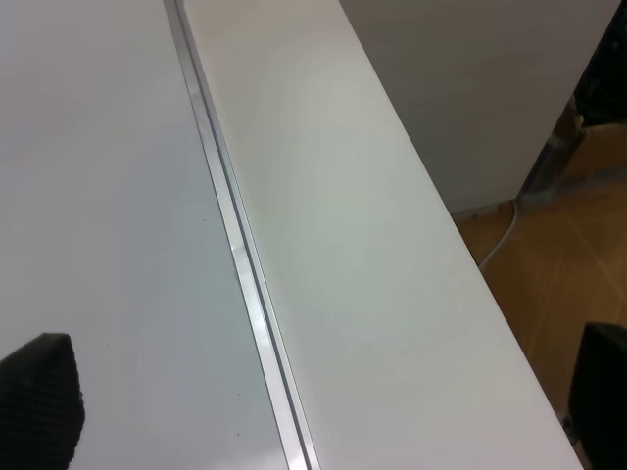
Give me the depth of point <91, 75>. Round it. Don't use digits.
Fifty-two centimetres.
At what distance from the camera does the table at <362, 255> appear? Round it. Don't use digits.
Forty-two centimetres.
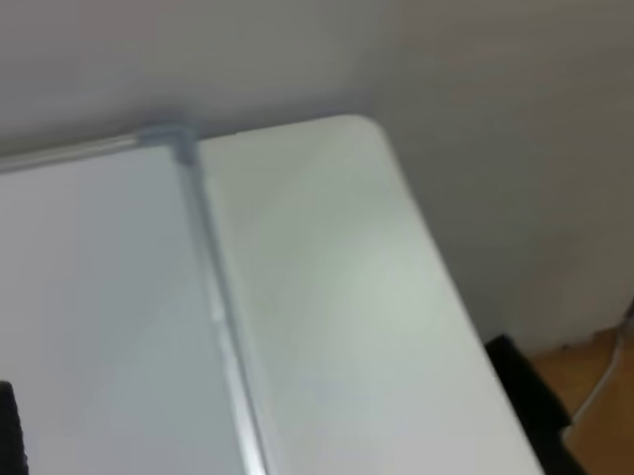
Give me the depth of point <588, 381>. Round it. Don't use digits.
One hundred twenty-six centimetres.
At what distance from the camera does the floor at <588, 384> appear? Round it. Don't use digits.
One hundred twenty-five centimetres.
